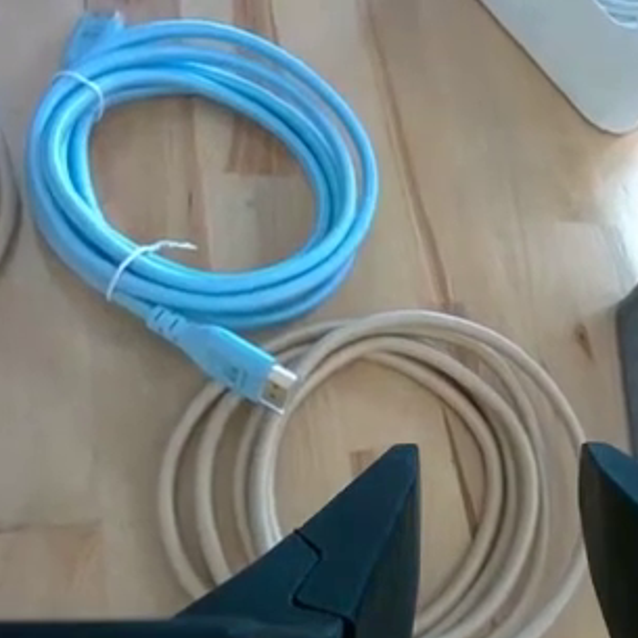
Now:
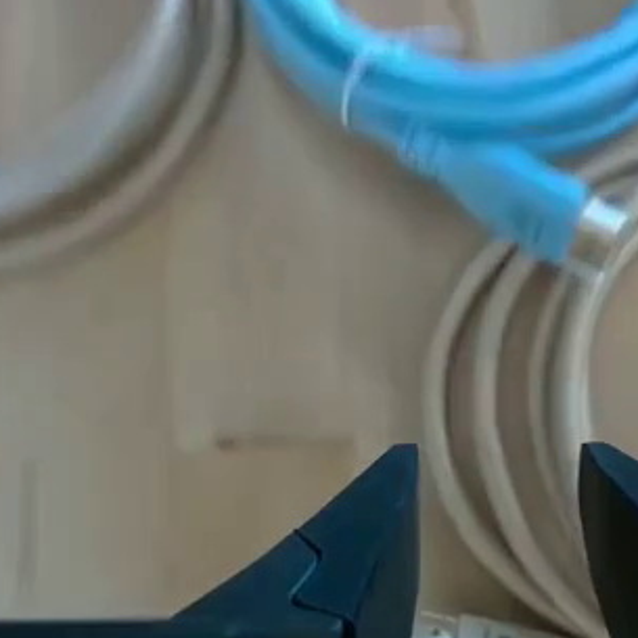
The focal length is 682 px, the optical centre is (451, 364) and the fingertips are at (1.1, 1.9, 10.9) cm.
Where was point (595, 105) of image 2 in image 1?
[278, 304]
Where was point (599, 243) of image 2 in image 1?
[282, 388]
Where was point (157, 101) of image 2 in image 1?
out of view
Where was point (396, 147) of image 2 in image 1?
[147, 318]
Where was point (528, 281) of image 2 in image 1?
[234, 411]
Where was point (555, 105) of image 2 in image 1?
[254, 302]
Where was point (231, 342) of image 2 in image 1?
out of view
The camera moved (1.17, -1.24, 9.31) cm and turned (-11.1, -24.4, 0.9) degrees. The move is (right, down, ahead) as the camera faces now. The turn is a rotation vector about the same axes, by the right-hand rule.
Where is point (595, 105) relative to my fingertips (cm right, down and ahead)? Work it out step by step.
Match in image 1: (278, 304)
Lens distortion: small
With the camera's turn undone = (278, 304) rotated by (11.1, 24.4, -0.9) degrees = (571, 167)
Disparity in y = 167 - 105 = 62 px
Pixels from centre = 167 - 364 = -197 px
Depth = (focal length × move down - pixels from centre × move ahead) / disparity = (682 × (-1.24) - (-197) × 9.31) / 62 = (-845.68 - (-1834.07)) / 62 = 988.39 / 62 = 15.9 cm
Right of the camera = (x - centre x) × depth / focal length = (595 - 451) × 15.9 / 682 = 3.4 cm
Down from the camera = (y - centre y) × depth / focal length = (105 - 364) × 15.9 / 682 = -6.0 cm
Offset = (right, down, depth) - fingertips = (3.4, -6.0, 15.9) - (1.1, 1.9, 10.9) = (2.3, -7.9, 5.0) cm
Between the fingers? no
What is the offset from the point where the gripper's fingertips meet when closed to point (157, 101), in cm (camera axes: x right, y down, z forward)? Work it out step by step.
Match in image 1: out of view, so can't triangulate
Depth by eye ≈ 17.4 cm
Right of the camera = (x - centre x) × depth / focal length = (157 - 451) × 17.4 / 682 = -7.5 cm
Down from the camera = (y - centre y) × depth / focal length = (101 - 364) × 17.4 / 682 = -6.7 cm
Offset = (right, down, depth) - fingertips = (-7.5, -6.7, 17.4) - (1.1, 1.9, 10.9) = (-8.6, -8.6, 6.5) cm
Between the fingers? no
